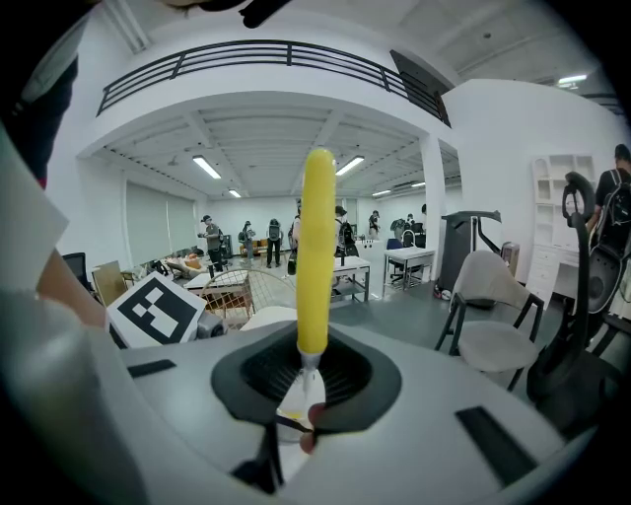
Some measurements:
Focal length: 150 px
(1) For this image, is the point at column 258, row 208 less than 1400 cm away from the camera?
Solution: yes
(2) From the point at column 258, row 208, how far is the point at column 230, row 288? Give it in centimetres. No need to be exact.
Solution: ~484 cm
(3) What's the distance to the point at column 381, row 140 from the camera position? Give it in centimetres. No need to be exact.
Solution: ~245 cm
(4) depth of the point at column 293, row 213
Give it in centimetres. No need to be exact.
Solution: ~579 cm
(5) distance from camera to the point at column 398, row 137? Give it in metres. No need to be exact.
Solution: ~2.28 m
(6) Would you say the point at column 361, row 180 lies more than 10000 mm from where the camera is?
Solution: no
